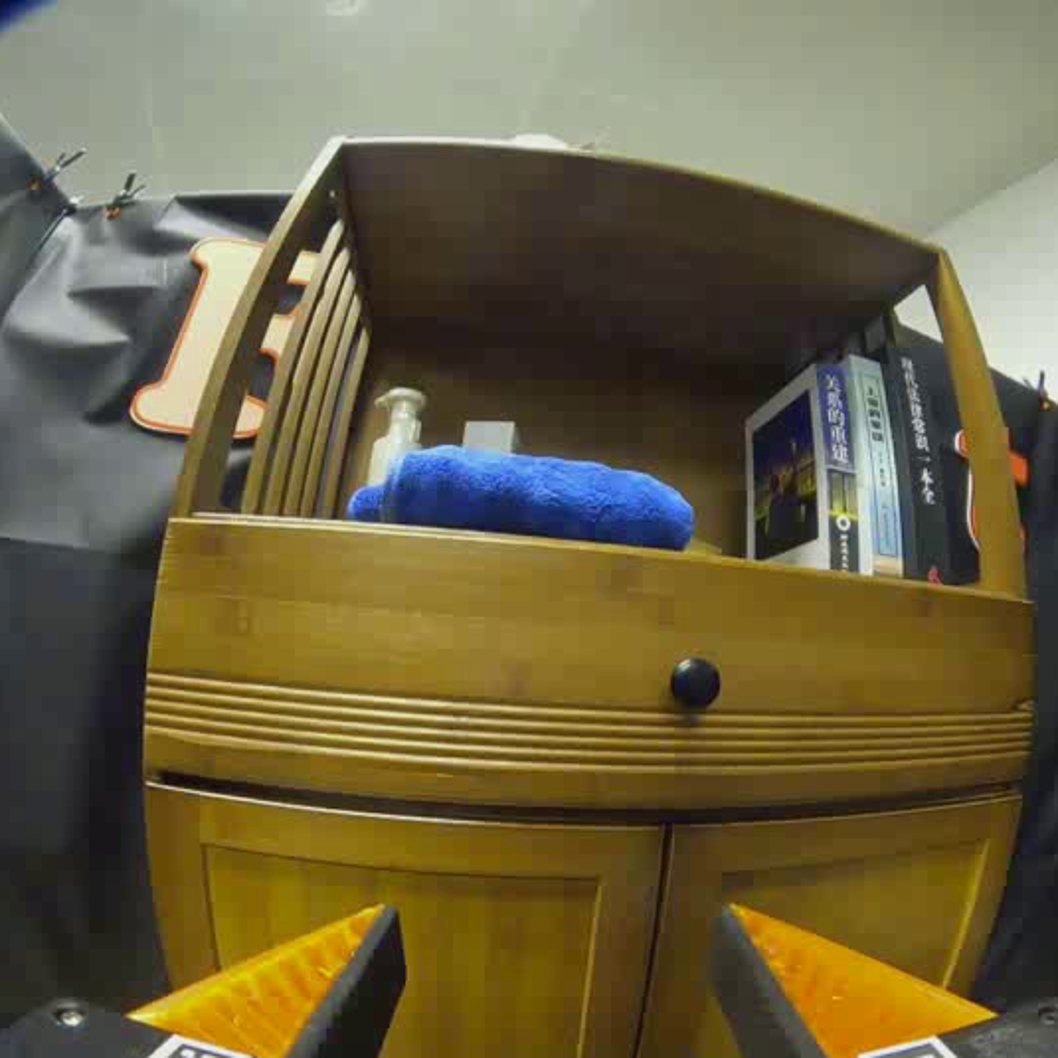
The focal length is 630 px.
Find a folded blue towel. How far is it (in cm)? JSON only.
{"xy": [523, 493], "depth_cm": 33.0}
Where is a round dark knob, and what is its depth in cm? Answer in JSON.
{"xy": [697, 685], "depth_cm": 28.6}
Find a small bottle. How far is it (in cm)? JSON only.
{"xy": [396, 428], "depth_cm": 54.1}
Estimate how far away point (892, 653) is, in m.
0.312
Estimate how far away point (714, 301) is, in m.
0.573
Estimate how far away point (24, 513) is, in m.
0.465
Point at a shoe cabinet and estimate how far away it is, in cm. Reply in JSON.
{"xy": [594, 697], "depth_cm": 28.5}
